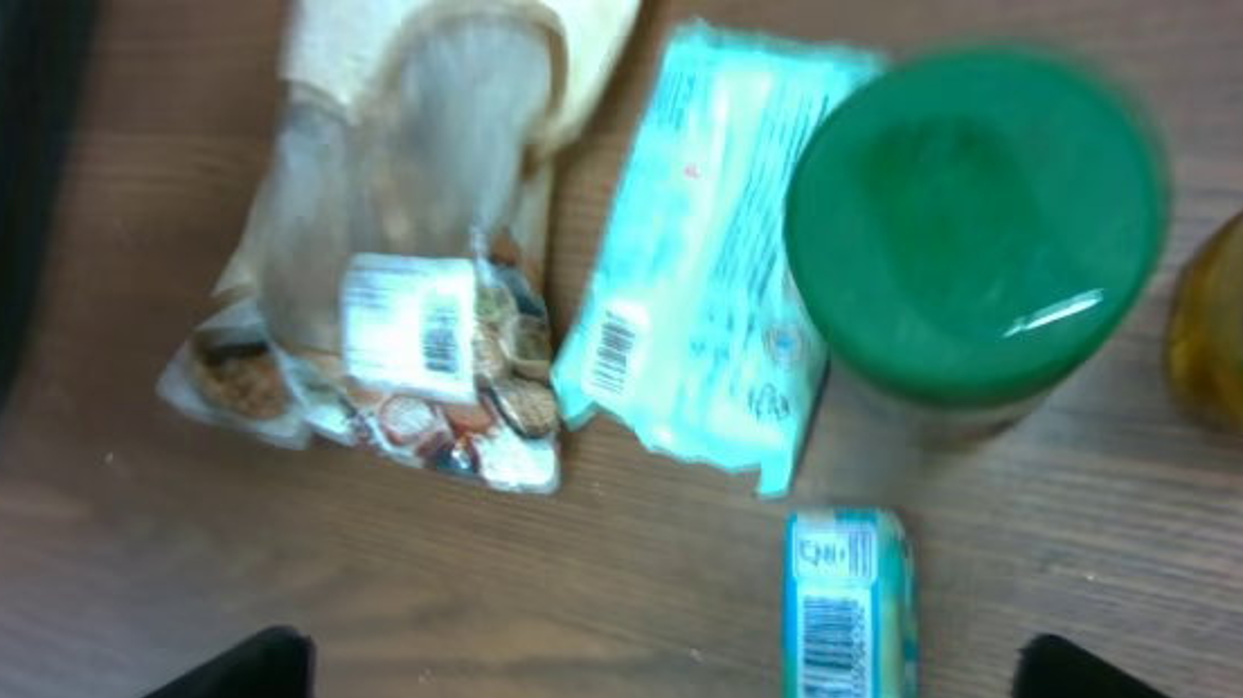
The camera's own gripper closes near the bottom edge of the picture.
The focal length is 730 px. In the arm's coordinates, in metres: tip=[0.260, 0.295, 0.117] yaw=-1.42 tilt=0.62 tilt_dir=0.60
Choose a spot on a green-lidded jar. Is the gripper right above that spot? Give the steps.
Green-lidded jar: at (976, 210)
Where the gripper would land: (779, 598)
Offset right in the image ≈ 0.042 m
Offset up in the image ≈ 0.074 m
Image right, in the arm's axes = (cos(yaw), sin(yaw)) = (cos(-1.42), sin(-1.42)) = (0.150, -0.989)
Image up, in the arm's axes = (-sin(yaw), cos(yaw)) = (0.989, 0.150)
Move = offset right * image right + offset up * image up = 0.042 * (0.150, -0.989) + 0.074 * (0.989, 0.150) = (0.079, -0.030) m
Goal = tip + move = (0.260, 0.295) + (0.079, -0.030) = (0.339, 0.265) m
Length of the move = sqrt(0.079^2 + (-0.030)^2) = 0.085 m
Lined up (within 0.02 m)? 0.085 >= 0.02, so no
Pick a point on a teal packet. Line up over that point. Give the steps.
Teal packet: at (692, 356)
Where the gripper would land: (779, 598)
Offset right in the image ≈ -0.029 m
Offset up in the image ≈ 0.061 m
Image right, in the arm's axes = (cos(yaw), sin(yaw)) = (cos(-1.42), sin(-1.42)) = (0.150, -0.989)
Image up, in the arm's axes = (-sin(yaw), cos(yaw)) = (0.989, 0.150)
Move = offset right * image right + offset up * image up = -0.029 * (0.150, -0.989) + 0.061 * (0.989, 0.150) = (0.056, 0.038) m
Goal = tip + move = (0.260, 0.295) + (0.056, 0.038) = (0.316, 0.333) m
Length of the move = sqrt(0.056^2 + 0.038^2) = 0.068 m
Lined up before moving (within 0.02 m)? 0.068 >= 0.02, so no
